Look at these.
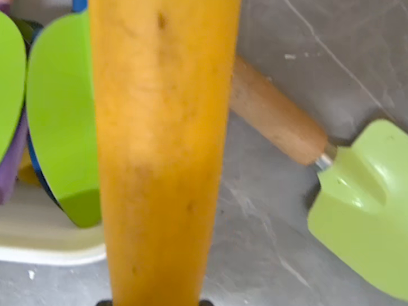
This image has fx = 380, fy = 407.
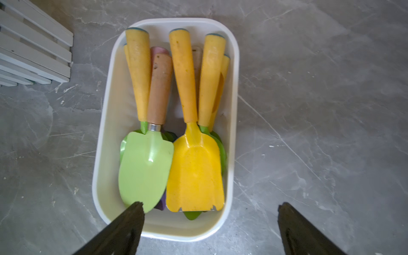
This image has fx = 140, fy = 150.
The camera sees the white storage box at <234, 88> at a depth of 6.8 inches.
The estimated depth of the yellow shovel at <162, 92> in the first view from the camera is 2.3 inches.
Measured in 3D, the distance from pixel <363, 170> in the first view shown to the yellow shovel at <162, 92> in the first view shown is 7.8 inches.
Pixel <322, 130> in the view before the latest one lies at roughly 8.5 inches from the camera.
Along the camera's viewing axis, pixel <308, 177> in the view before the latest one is 9.3 inches out.
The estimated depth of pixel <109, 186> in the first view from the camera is 2.8 inches.
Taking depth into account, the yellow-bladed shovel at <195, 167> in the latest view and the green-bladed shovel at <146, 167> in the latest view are 2.6 inches apart.
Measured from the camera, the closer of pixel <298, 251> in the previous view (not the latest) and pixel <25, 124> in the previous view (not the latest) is pixel <25, 124> in the previous view (not the latest).
